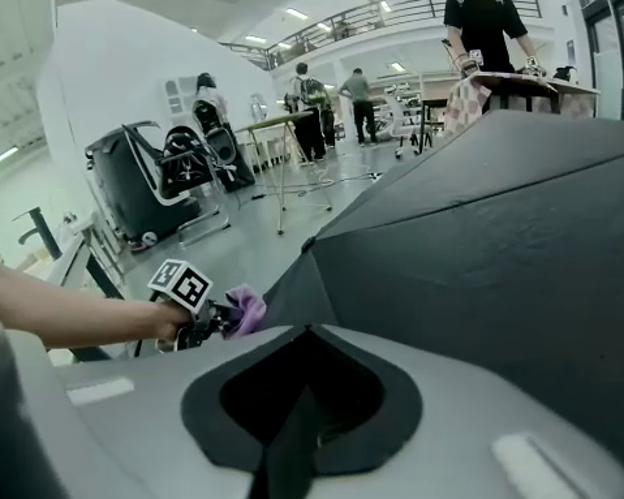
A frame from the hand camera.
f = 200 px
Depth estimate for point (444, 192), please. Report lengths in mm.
141
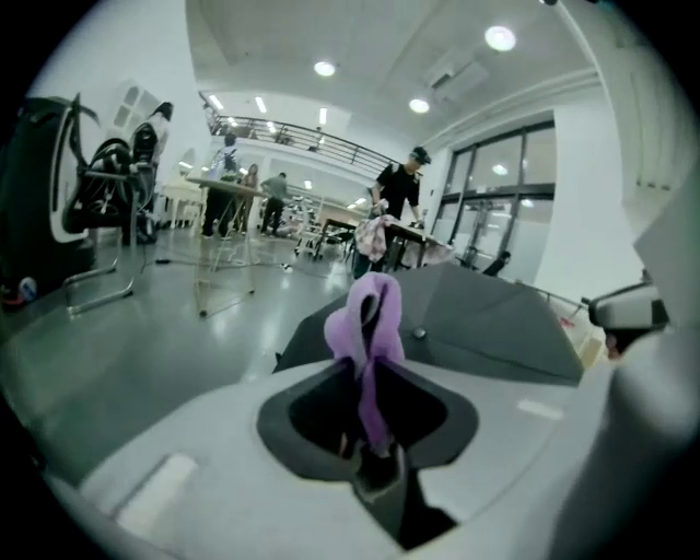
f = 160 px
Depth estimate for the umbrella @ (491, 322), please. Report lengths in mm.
267
